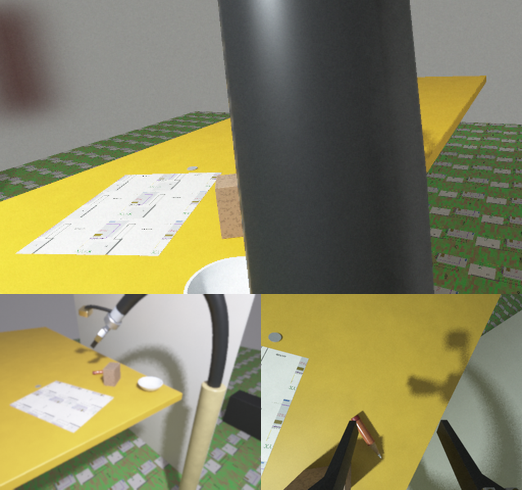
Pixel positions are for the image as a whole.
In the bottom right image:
<question>Find the depth of the marker located at x=366, y=434.</question>
<answer>22.2 cm</answer>
<question>Based on this photo, what's the distance between point x=419, y=433 and the coin located at x=274, y=337?</question>
<answer>38.3 cm</answer>
<question>Quick one: depth of the coin located at x=274, y=337?</question>
<answer>22.6 cm</answer>
<question>If I'm looking through this camera, how far away is point x=485, y=449?</question>
<answer>48.4 cm</answer>
<question>Tell me the distance from the viewpoint to point x=281, y=446.</question>
<answer>19.9 cm</answer>
